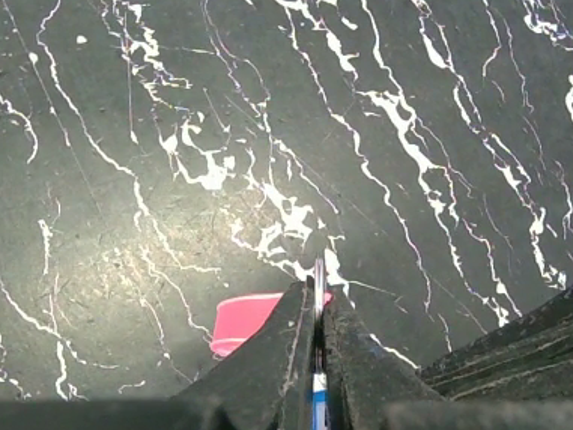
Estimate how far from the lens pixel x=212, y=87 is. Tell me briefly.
Maybe 34.8 centimeters.
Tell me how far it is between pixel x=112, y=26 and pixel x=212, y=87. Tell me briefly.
roughly 6.4 centimeters
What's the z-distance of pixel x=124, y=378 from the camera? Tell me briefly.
About 29.8 centimeters.
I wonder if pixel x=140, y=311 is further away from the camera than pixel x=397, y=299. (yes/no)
no
